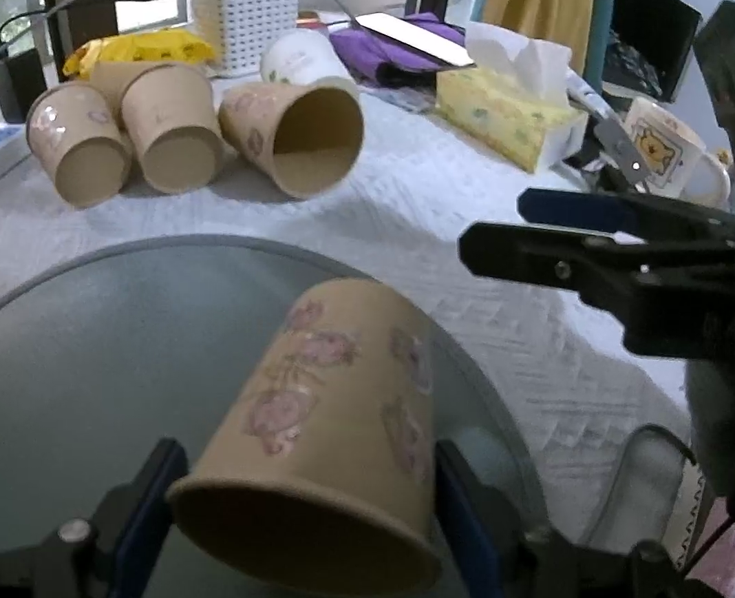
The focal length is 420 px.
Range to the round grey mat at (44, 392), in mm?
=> 140 millimetres
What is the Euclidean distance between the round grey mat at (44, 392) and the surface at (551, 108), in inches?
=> 15.8 inches
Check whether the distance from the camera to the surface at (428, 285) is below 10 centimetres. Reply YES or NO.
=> NO
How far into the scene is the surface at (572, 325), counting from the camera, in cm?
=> 22.3 centimetres
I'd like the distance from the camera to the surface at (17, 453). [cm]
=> 11.8 centimetres
